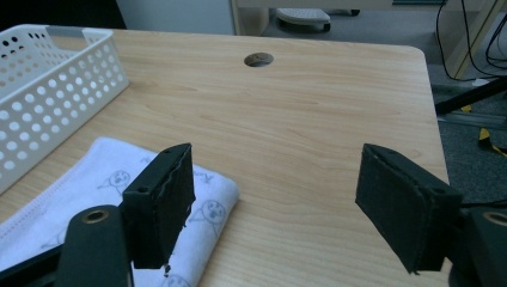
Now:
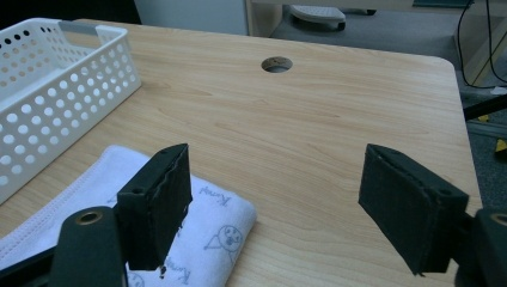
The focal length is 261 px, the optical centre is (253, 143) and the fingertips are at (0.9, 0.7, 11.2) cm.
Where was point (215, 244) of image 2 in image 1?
[199, 217]
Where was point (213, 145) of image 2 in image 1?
[199, 135]
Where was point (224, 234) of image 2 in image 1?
[207, 208]
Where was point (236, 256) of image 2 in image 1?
[219, 229]
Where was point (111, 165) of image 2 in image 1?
[100, 155]
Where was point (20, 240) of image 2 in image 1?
[15, 226]
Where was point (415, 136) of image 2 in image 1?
[388, 117]
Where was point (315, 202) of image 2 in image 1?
[294, 180]
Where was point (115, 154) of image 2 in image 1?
[104, 145]
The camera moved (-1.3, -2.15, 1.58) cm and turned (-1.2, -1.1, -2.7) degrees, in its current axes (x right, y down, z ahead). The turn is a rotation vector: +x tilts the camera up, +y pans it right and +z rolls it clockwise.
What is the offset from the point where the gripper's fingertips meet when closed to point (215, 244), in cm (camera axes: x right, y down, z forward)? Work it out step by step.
Same point in image 1: (199, 217)
Lens distortion: small
With the camera's turn undone = (199, 217) rotated by (1.2, 1.1, 2.7) degrees = (201, 208)
Disparity in y = 208 - 244 = -36 px
Pixels from centre = 208 - 143 = 65 px
Depth = (focal length * move down - pixels from centre * move ahead) / disparity = (261 * (-2.15) - 65 * 1.58) / (-36) = (-561.15 - 102.7) / (-36) = -663.85 / (-36) = 18.4 cm
Right of the camera = (x - centre x) * depth / focal length = (215 - 253) * 18.4 / 261 = -2.7 cm
Down from the camera = (y - centre y) * depth / focal length = (244 - 143) * 18.4 / 261 = 7.1 cm
Offset = (right, down, depth) - fingertips = (-2.7, 7.1, 18.4) - (0.9, 0.7, 11.2) = (-3.6, 6.4, 7.2) cm
Would closing now pinch that exact spot? no
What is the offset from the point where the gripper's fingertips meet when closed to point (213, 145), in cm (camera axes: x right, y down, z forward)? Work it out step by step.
Same point in image 1: (199, 135)
Lens distortion: small
With the camera's turn undone = (199, 135) rotated by (1.2, 1.1, 2.7) degrees = (205, 127)
Disparity in y = 127 - 145 = -18 px
Pixels from centre = 127 - 143 = -16 px
Depth = (focal length * move down - pixels from centre * move ahead) / disparity = (261 * (-2.15) - (-16) * 1.58) / (-18) = (-561.15 - (-25.28)) / (-18) = -535.87 / (-18) = 29.8 cm
Right of the camera = (x - centre x) * depth / focal length = (213 - 253) * 29.8 / 261 = -4.6 cm
Down from the camera = (y - centre y) * depth / focal length = (145 - 143) * 29.8 / 261 = 0.2 cm
Offset = (right, down, depth) - fingertips = (-4.6, 0.2, 29.8) - (0.9, 0.7, 11.2) = (-5.5, -0.5, 18.6) cm
Would closing now pinch that exact spot? no
